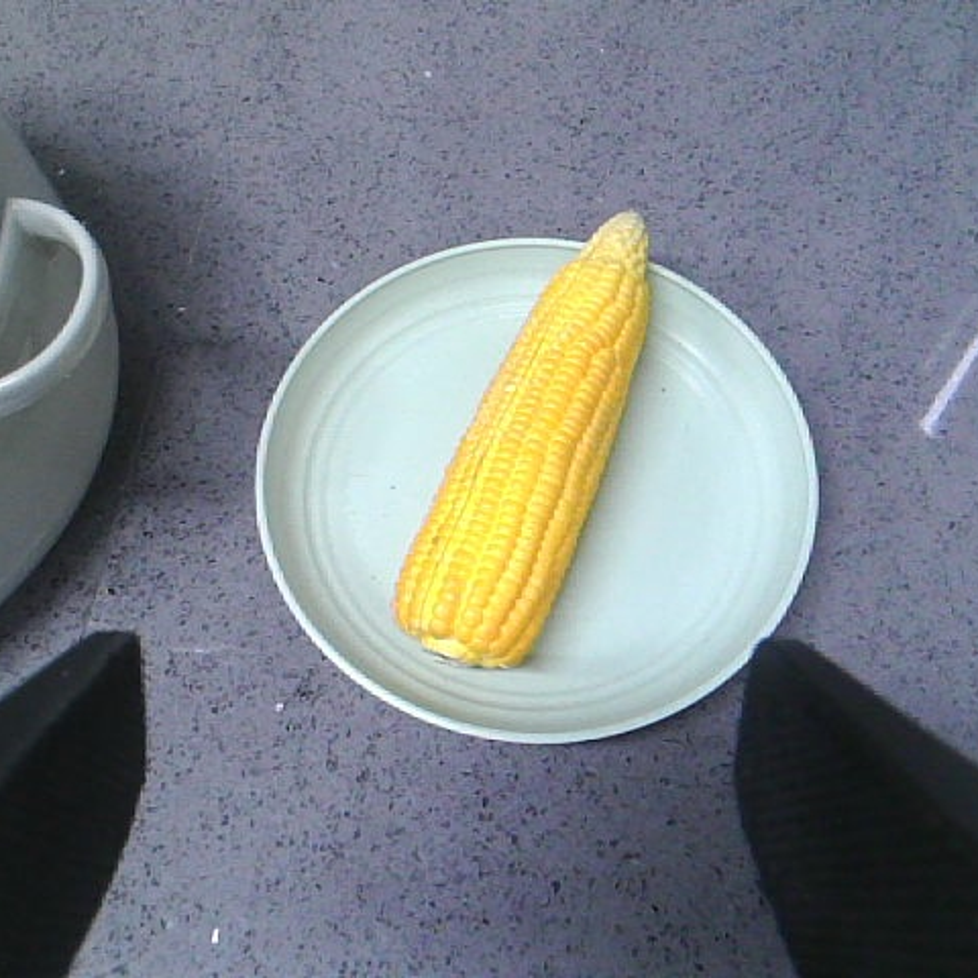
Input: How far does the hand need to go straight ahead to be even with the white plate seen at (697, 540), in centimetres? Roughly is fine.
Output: approximately 23cm
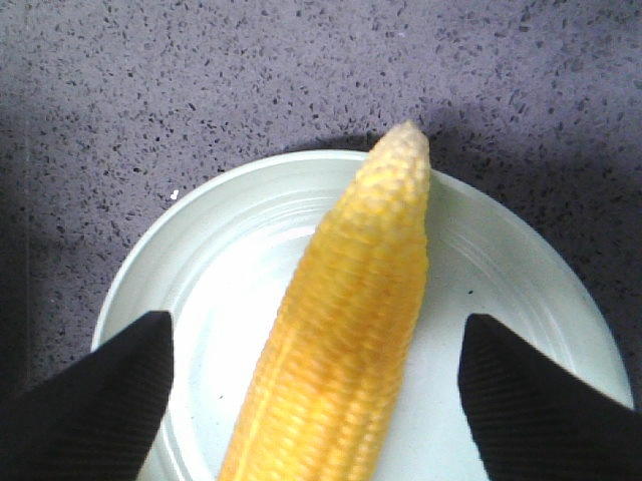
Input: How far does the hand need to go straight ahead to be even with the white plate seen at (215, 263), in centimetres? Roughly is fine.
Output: approximately 9cm
